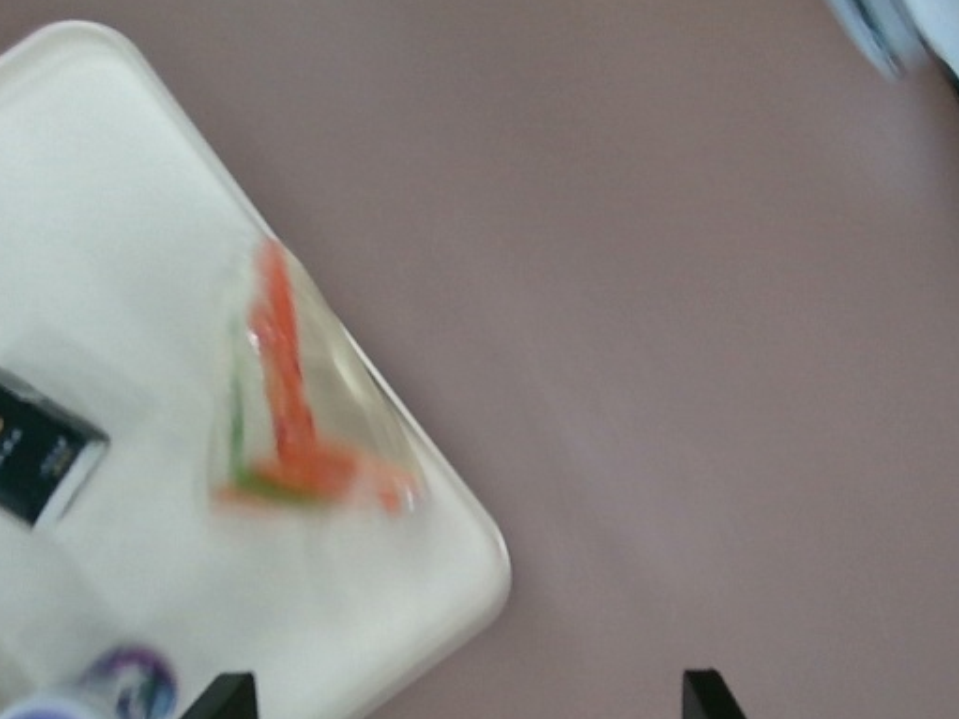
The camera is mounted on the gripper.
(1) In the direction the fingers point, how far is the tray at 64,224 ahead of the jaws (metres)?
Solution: Projected onto the approach axis, the distance from the fingertips to the tray at 64,224 comes to 0.247 metres.
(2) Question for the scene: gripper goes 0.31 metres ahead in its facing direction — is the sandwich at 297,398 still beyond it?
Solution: No.
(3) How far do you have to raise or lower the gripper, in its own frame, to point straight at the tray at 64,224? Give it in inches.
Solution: The up/down move of the end effector in its own frame that lines it up with the tray at 64,224 is 5.2 inches up.
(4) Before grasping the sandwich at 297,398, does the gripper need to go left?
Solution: Yes.
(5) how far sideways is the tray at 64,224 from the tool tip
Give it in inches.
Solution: Centering the tool tip on the tray at 64,224 calls for a sideways translation of 9.3 inches left.
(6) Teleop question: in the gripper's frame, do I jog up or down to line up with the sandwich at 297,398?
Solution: To aim directly at the sandwich at 297,398, the end effector must shift, in its own frame, up.
